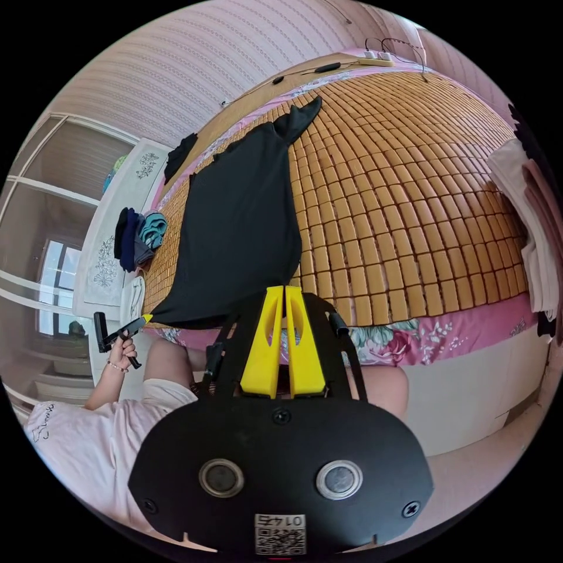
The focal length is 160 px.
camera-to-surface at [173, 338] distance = 53.7 cm
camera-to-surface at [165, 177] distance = 124.5 cm
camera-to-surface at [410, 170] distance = 18.4 cm
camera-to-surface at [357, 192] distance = 23.4 cm
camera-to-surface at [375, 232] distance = 21.3 cm
